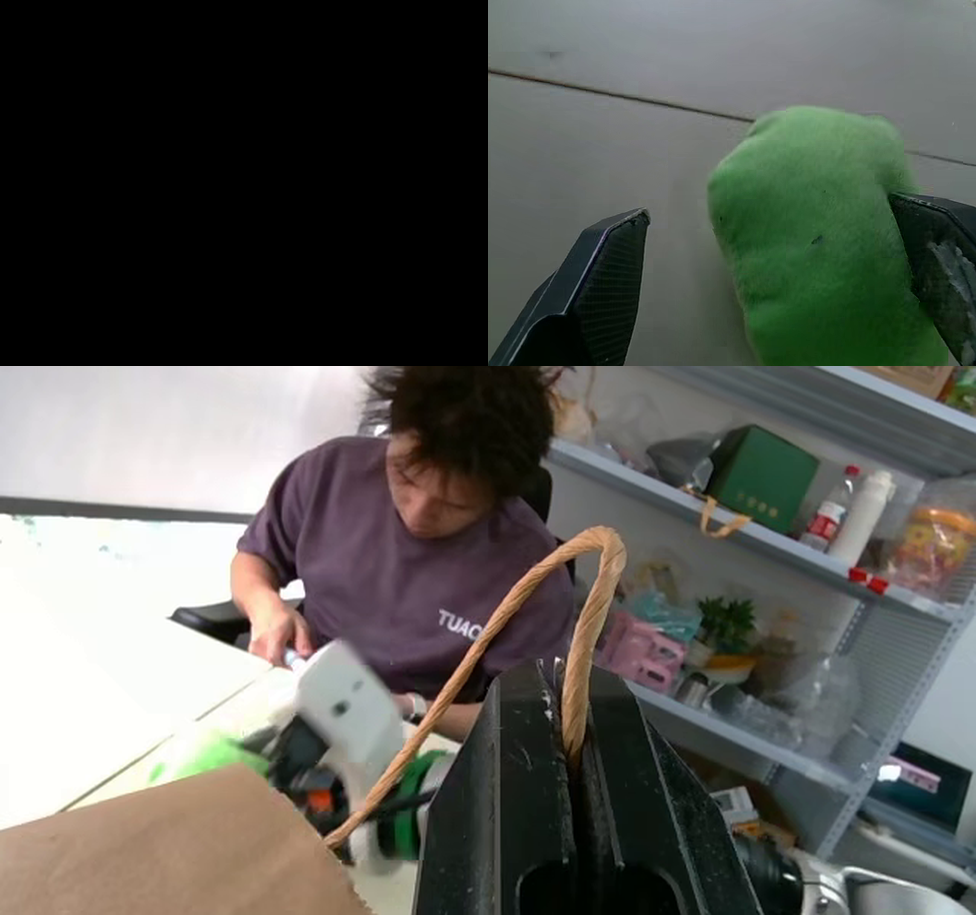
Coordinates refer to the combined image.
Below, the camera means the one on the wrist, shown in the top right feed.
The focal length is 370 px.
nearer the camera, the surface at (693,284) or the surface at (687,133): the surface at (693,284)
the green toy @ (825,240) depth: 9.6 centimetres
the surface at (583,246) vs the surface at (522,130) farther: the surface at (522,130)
